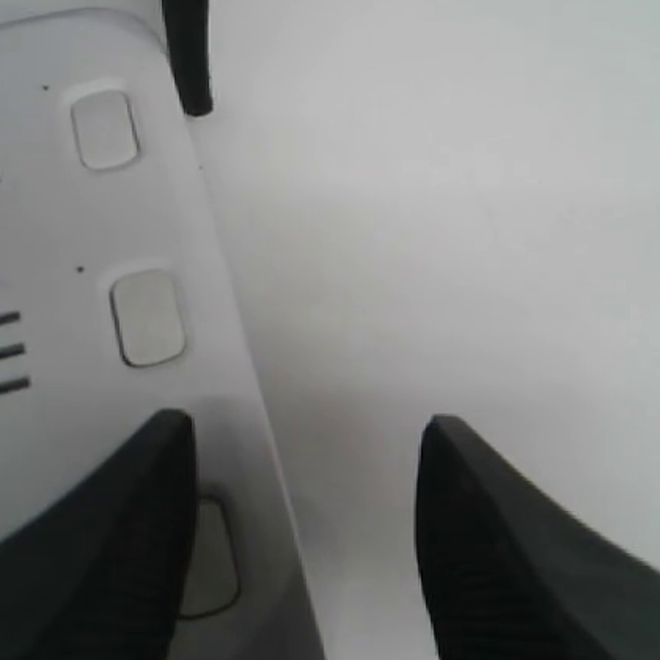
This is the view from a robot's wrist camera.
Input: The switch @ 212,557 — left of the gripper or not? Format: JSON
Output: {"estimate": true}
